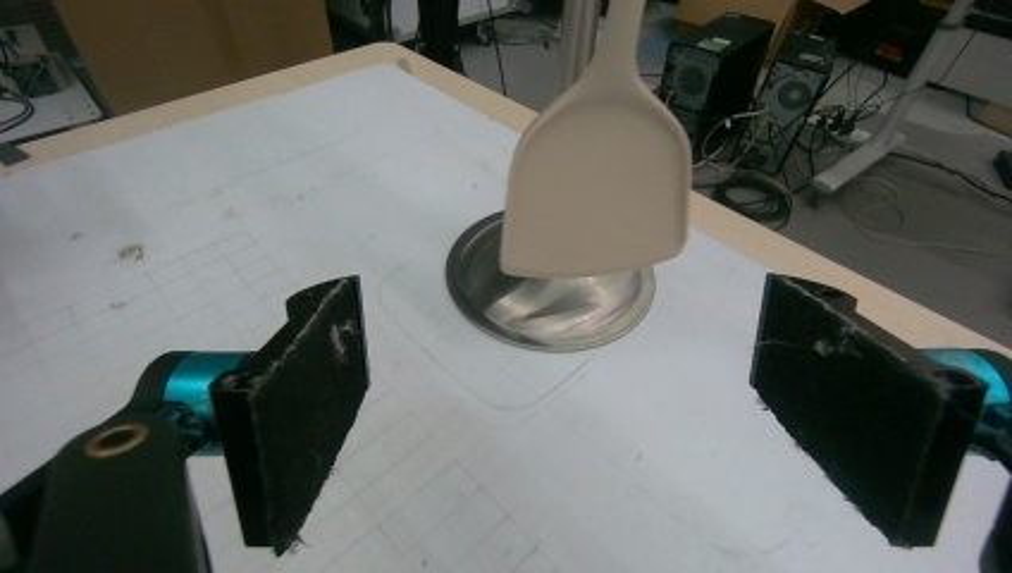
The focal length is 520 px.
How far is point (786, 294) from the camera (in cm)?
9.1
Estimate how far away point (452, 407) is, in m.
0.291
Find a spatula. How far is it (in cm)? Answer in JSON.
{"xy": [595, 220], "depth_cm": 22.5}
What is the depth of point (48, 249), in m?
0.379
